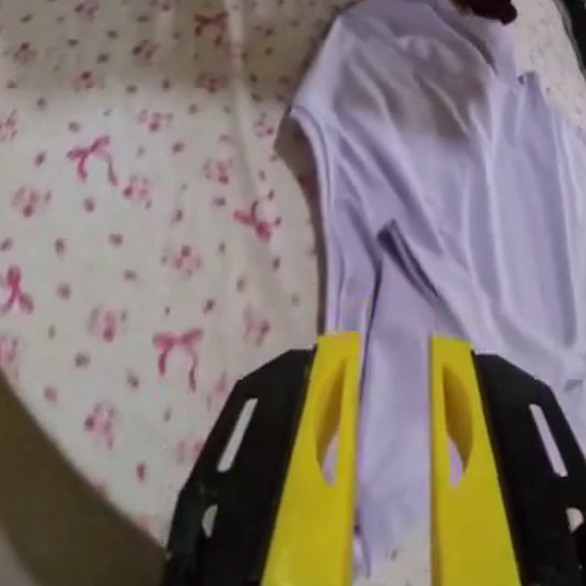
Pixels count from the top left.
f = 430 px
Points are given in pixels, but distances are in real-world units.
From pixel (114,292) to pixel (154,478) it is one hundred two millimetres.
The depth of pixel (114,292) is two hundred thirty-three millimetres.
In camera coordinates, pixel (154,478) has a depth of two hundred fifteen millimetres.
